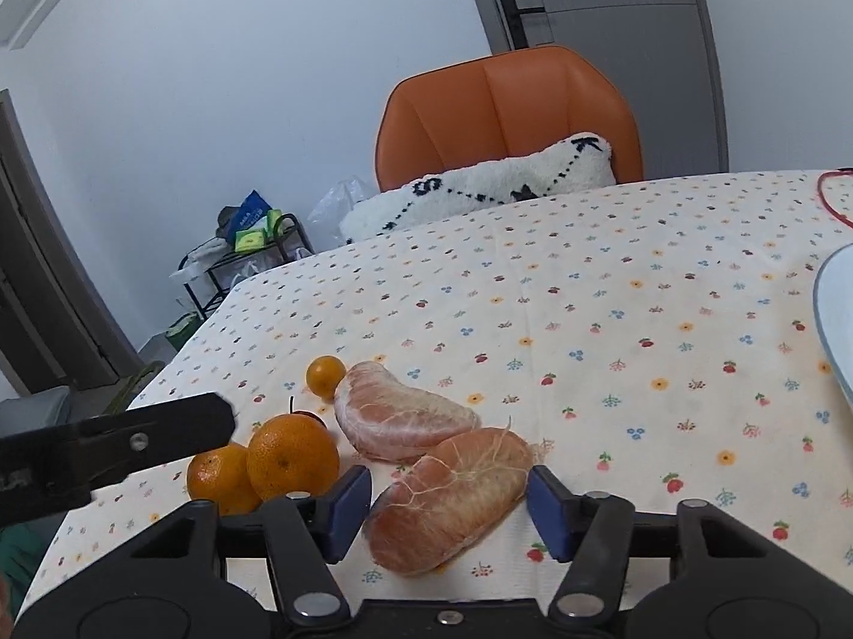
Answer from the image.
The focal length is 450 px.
**Question:** If you traced a finger across the picture starting from its right side, would it hit the peeled segment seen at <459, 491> after the small orange fruit seen at <292, 453>?
**Answer:** no

**Question:** If you flipped this picture across its horizontal axis, on which side of the small orange fruit seen at <292, 453> would the peeled segment be: right or left?
**Answer:** right

